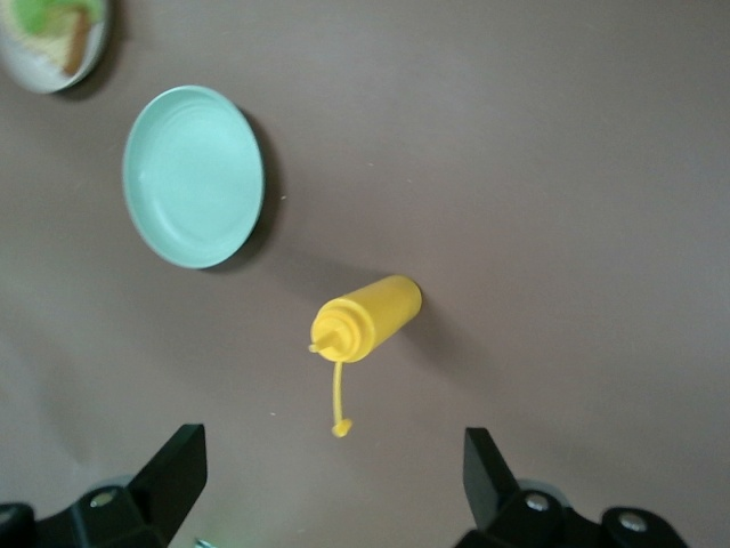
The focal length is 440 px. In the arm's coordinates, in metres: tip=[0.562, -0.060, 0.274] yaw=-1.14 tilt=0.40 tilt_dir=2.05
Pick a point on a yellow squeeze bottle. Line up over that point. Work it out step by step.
Yellow squeeze bottle: at (350, 325)
Going straight down, the gripper lands at: (467, 301)
Offset right in the picture ~ -0.057 m
Offset up in the picture ~ 0.005 m (as if seen from straight overhead; perspective puts the point's pixel below the landing spot)
Picture right, in the arm's axes = (cos(yaw), sin(yaw)) = (cos(-1.14), sin(-1.14)) = (0.418, -0.909)
Picture up, in the arm's axes = (-sin(yaw), cos(yaw)) = (0.909, 0.418)
Move = offset right * picture right + offset up * picture up = -0.057 * (0.418, -0.909) + 0.005 * (0.909, 0.418) = (-0.019, 0.054) m
Target = tip + move = (0.562, -0.060) + (-0.019, 0.054) = (0.543, -0.006) m
Distance to move = sqrt((-0.019)**2 + 0.054**2) = 0.057 m
Lined up already (within 0.02 m)? 0.057 >= 0.02, so no
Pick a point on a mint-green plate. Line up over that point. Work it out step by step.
Mint-green plate: at (194, 168)
Going straight down, the gripper lands at: (467, 301)
Offset right in the picture ~ -0.313 m
Offset up in the picture ~ 0.138 m
Picture right, in the arm's axes = (cos(yaw), sin(yaw)) = (cos(-1.14), sin(-1.14)) = (0.418, -0.909)
Picture up, in the arm's axes = (-sin(yaw), cos(yaw)) = (0.909, 0.418)
Move = offset right * picture right + offset up * picture up = -0.313 * (0.418, -0.909) + 0.138 * (0.909, 0.418) = (-0.005, 0.342) m
Target = tip + move = (0.562, -0.060) + (-0.005, 0.342) = (0.557, 0.282) m
Distance to move = sqrt((-0.005)**2 + 0.342**2) = 0.342 m
Lined up already (within 0.02 m)? 0.342 >= 0.02, so no
